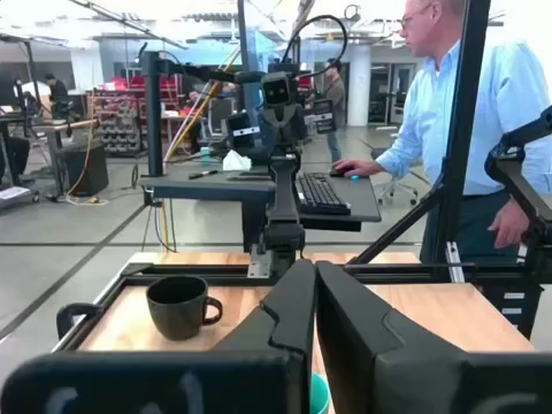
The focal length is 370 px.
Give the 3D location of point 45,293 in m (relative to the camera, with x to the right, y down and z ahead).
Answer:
(-1.343, 0.506, 2.162)

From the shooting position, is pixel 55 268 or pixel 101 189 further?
pixel 101 189

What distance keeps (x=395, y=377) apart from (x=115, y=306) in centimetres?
79.7

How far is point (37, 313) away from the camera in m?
1.993

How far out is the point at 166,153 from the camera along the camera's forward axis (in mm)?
1351

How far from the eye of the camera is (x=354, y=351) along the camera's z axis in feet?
0.217

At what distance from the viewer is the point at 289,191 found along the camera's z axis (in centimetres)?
80.8

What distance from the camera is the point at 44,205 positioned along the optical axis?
3.521 m

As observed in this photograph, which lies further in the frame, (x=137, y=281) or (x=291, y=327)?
(x=137, y=281)

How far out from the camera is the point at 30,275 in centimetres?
235.3

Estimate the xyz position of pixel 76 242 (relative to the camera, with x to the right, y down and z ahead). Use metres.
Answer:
(-1.482, 0.261, 2.766)

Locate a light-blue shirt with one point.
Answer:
(507, 98)

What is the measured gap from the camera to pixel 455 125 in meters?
0.724

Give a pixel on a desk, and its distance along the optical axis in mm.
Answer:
[253, 188], 1054 mm

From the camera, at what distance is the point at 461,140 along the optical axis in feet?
2.386

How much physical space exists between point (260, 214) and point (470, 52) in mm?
632

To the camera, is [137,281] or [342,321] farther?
[137,281]

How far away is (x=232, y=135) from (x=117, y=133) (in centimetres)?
405.5

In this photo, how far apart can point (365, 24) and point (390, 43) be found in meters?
0.340
